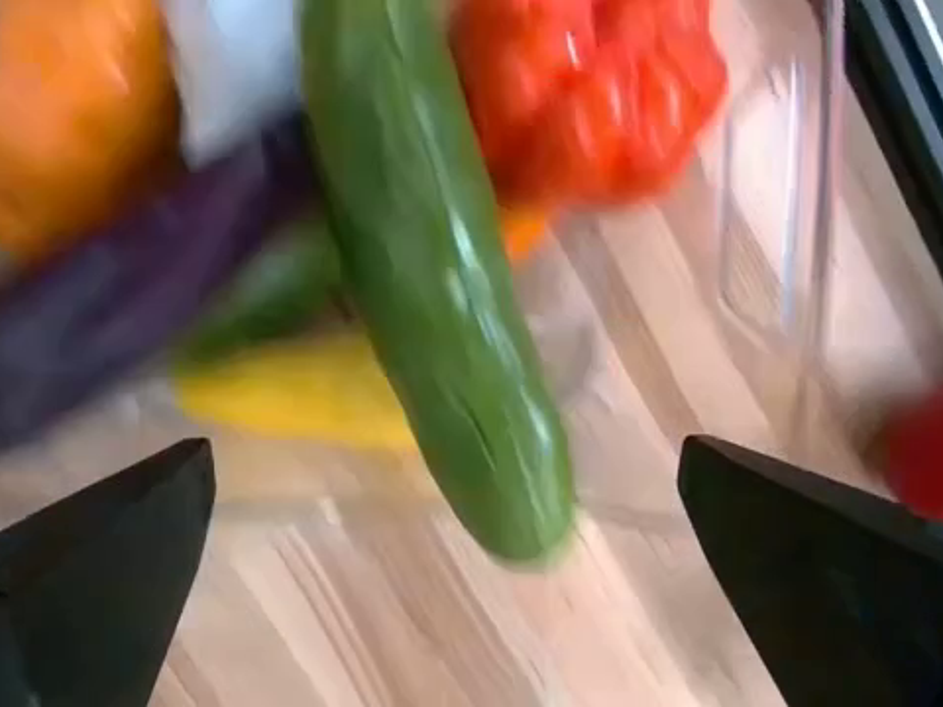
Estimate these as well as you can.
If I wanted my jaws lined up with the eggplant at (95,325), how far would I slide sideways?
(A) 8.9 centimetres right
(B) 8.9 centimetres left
(B)
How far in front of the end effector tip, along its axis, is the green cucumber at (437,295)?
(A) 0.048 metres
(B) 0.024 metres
(A)
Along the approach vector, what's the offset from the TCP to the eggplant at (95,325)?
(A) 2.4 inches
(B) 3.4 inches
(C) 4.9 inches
(A)
